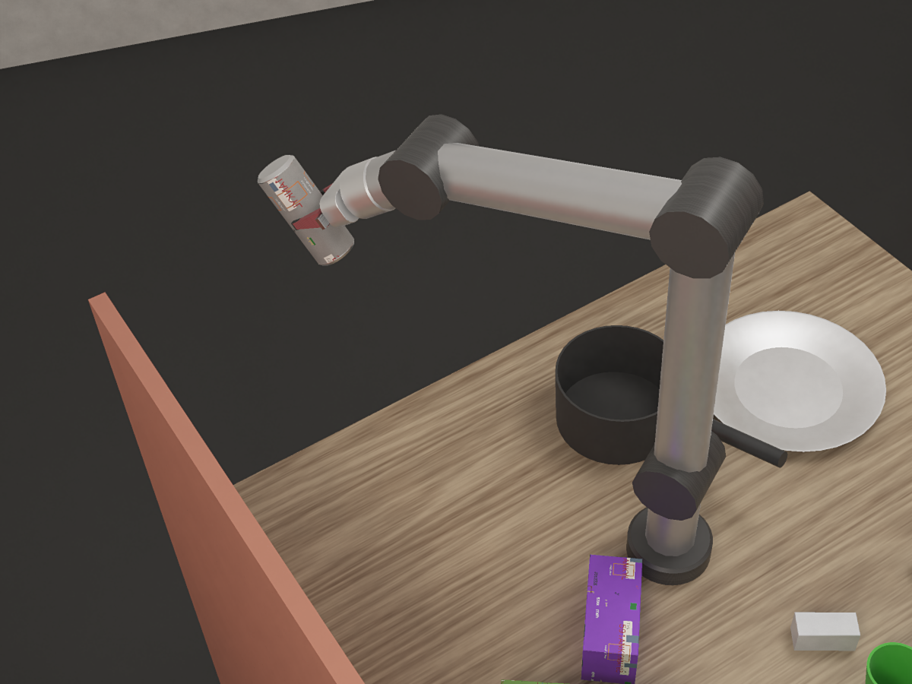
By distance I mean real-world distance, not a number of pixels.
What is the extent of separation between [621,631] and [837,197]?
70.82 inches

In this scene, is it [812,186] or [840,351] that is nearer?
[840,351]

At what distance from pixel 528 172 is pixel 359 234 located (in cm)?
171.0

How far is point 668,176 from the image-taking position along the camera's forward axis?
315.8cm

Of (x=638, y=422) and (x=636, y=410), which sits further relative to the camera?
(x=636, y=410)

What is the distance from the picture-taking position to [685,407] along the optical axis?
145.6 cm

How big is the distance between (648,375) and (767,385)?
6.55 inches

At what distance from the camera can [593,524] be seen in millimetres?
1743

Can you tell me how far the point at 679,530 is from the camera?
5.326 ft

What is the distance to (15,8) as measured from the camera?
11.289 feet

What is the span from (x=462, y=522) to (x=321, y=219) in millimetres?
458

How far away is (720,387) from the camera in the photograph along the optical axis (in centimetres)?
187.5

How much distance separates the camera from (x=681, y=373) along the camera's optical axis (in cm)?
142.0

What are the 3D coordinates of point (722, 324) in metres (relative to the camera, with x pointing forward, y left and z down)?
(1.377, -0.272, -0.018)

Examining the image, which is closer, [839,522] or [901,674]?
[901,674]

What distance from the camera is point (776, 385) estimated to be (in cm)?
188.3

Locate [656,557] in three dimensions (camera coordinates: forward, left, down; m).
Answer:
(1.665, -0.247, 0.266)
